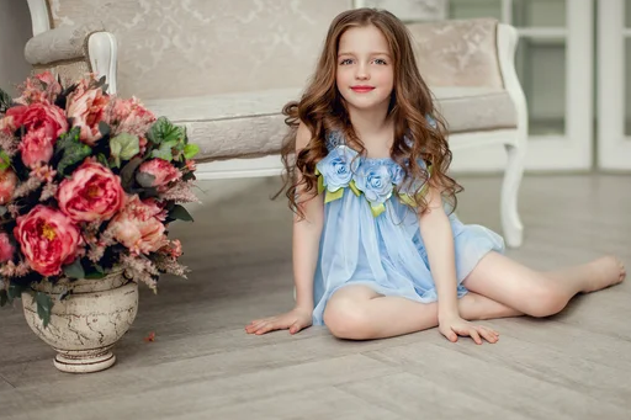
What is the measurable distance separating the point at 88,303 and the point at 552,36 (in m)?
3.26

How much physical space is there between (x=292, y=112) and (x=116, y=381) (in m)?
0.74

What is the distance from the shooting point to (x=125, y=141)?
163cm

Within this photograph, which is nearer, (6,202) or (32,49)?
(6,202)

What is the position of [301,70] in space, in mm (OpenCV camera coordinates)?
(-45, -438, 2911)

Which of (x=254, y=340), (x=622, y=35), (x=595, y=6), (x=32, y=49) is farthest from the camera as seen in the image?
(x=595, y=6)

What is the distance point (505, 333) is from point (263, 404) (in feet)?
1.97

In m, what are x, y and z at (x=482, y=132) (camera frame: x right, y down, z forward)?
(0.50, -0.23, 2.74)

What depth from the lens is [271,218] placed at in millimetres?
3580

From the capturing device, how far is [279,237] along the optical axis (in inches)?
125

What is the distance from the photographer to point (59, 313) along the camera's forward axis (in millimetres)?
1674

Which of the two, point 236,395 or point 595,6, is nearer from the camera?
point 236,395

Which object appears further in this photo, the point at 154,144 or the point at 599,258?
the point at 599,258

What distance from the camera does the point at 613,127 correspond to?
4306mm

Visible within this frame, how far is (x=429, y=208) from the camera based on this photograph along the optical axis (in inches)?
77.0

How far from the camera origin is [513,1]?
437 cm

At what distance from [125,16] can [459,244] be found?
122cm

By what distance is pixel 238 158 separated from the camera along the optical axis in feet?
7.20

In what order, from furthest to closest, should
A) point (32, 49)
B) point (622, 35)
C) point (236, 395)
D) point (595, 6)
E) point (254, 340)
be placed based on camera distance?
point (595, 6)
point (622, 35)
point (32, 49)
point (254, 340)
point (236, 395)

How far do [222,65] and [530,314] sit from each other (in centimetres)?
129

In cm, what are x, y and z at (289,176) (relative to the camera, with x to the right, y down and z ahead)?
(-6, -7, 208)

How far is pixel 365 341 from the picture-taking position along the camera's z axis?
1879 millimetres

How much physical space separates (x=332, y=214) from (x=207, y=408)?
24.7 inches
